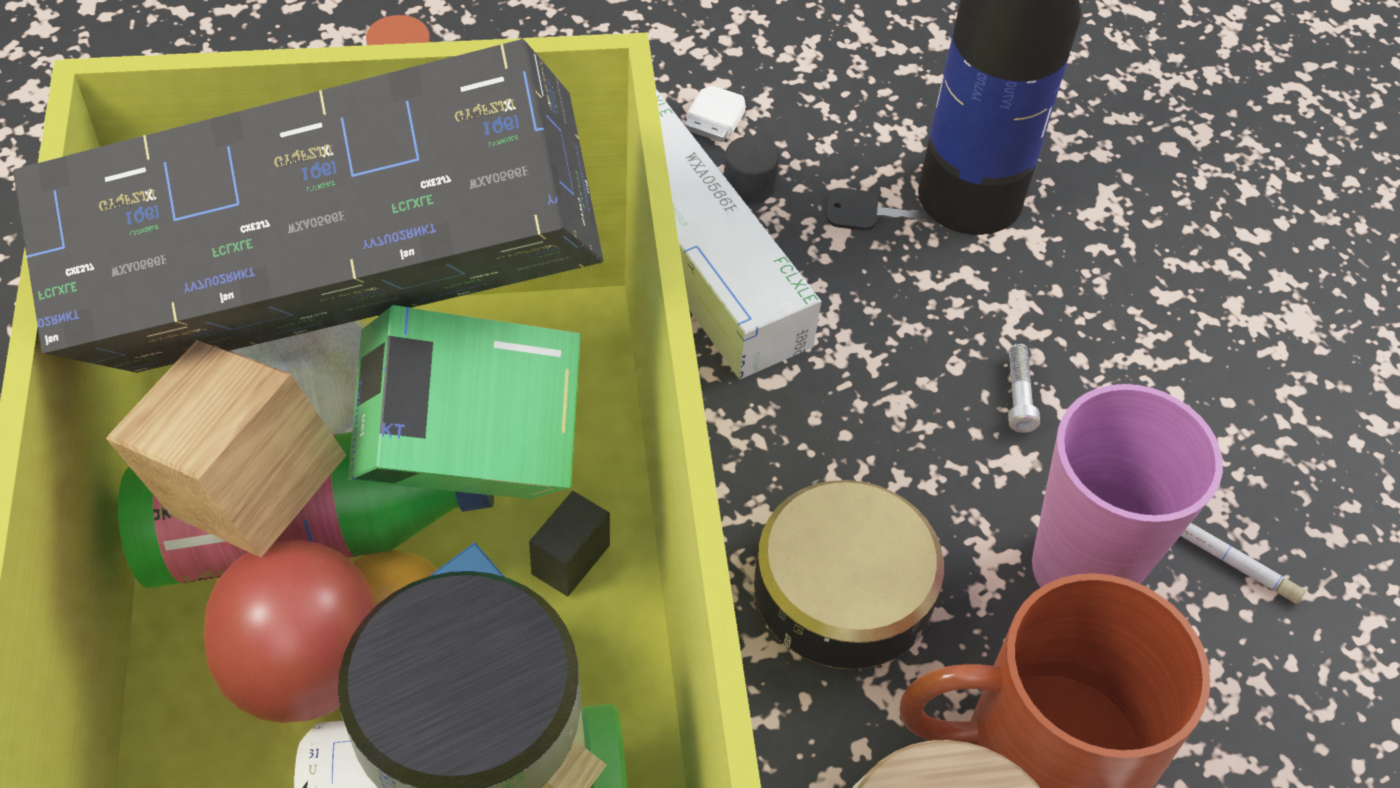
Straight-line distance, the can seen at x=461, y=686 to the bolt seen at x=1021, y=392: 37 cm.
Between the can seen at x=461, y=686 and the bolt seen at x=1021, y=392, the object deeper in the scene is the bolt.
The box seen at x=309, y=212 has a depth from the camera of 61 cm.
